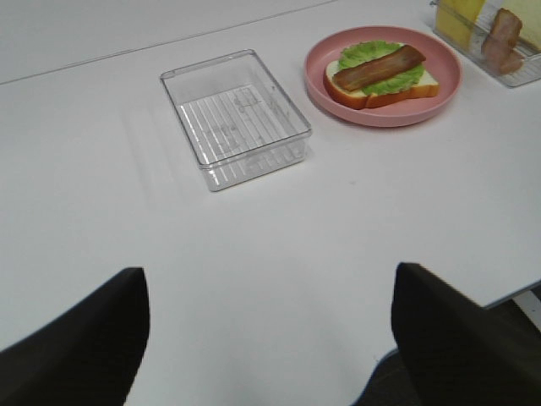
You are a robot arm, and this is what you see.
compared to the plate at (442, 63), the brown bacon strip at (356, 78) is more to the left in this shot.
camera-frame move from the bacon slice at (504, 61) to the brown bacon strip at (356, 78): 201 mm to the left, 26 mm down and 17 mm back
